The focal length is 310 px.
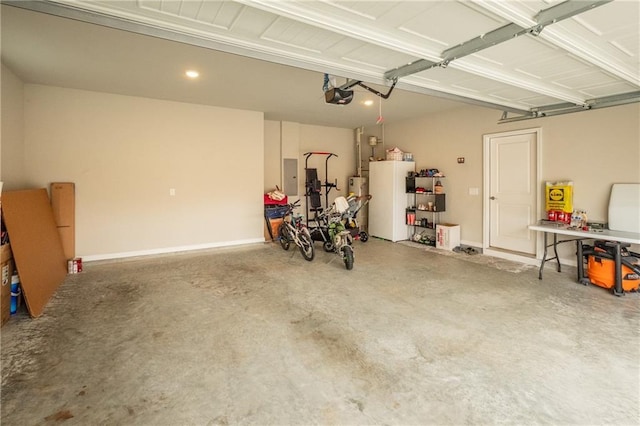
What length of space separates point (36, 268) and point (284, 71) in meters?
3.74

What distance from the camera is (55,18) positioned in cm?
278

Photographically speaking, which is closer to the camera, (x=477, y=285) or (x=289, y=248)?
(x=477, y=285)

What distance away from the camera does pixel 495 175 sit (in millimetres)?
5574

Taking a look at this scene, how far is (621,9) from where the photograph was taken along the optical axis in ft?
6.44

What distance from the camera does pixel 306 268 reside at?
481cm

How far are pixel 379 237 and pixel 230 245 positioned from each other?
10.9ft

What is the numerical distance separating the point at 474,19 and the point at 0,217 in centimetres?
462

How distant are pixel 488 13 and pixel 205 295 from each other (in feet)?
12.3

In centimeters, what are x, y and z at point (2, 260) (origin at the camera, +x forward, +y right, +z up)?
(299, -305, -46)

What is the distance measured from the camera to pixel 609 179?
4.21 meters

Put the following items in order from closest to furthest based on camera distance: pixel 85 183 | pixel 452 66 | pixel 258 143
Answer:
pixel 452 66 → pixel 85 183 → pixel 258 143

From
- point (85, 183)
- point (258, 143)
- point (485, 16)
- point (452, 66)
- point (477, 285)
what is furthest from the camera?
point (258, 143)

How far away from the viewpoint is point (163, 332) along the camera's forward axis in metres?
2.80

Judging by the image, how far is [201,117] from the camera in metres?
5.98

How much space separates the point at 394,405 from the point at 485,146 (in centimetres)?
511

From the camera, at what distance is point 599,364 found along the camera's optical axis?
2295 millimetres

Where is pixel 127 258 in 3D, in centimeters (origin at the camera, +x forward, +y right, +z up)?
(538, -333, -79)

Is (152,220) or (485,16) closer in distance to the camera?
(485,16)

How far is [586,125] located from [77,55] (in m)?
6.66

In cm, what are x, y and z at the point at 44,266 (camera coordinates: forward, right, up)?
(374, -332, -64)

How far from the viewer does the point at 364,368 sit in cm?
224

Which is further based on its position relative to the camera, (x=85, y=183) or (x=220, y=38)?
(x=85, y=183)
